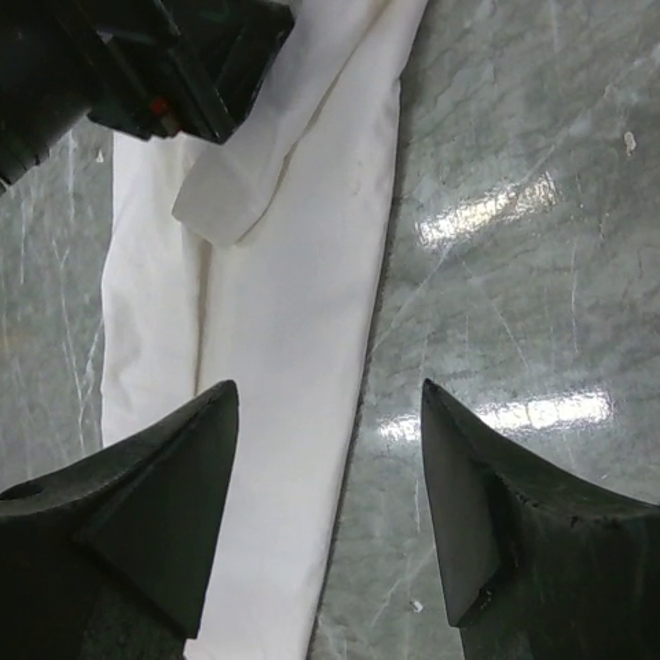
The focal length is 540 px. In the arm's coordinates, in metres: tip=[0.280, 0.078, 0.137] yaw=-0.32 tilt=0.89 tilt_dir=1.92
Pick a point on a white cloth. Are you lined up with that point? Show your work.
White cloth: at (270, 310)
Spot straight below the gripper: (504, 319)
Error right in the image ≈ -0.147 m
Error up in the image ≈ -0.012 m
Image right, in the arm's axes = (cos(yaw), sin(yaw)) = (cos(-0.32), sin(-0.32)) = (0.949, -0.315)
Image up, in the arm's axes = (-sin(yaw), cos(yaw)) = (0.315, 0.949)
Move = error right × image right + error up × image up = -0.147 × (0.949, -0.315) + (-0.012) × (0.315, 0.949) = (-0.143, 0.035) m
Goal = tip + move = (0.280, 0.078) + (-0.143, 0.035) = (0.137, 0.113) m
Distance to move = √((-0.143)² + 0.035²) = 0.147 m
Lined up (within 0.02 m)? 0.147 ≥ 0.02, so no
